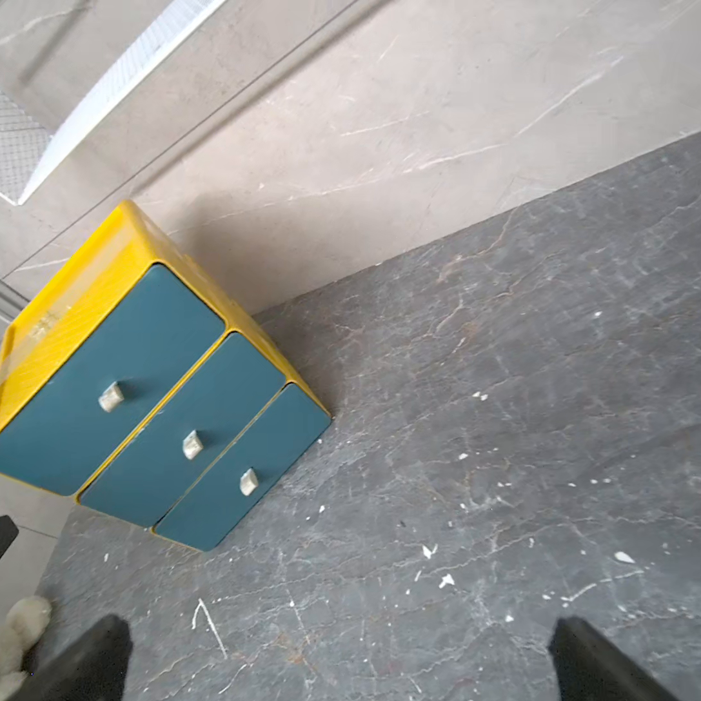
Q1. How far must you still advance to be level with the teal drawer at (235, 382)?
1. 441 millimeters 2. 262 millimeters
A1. 2. 262 millimeters

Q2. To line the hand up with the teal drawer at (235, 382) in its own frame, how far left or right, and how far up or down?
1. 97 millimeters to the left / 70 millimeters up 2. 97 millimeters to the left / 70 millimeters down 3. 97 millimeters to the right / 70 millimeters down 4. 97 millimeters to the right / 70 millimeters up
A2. 2. 97 millimeters to the left / 70 millimeters down

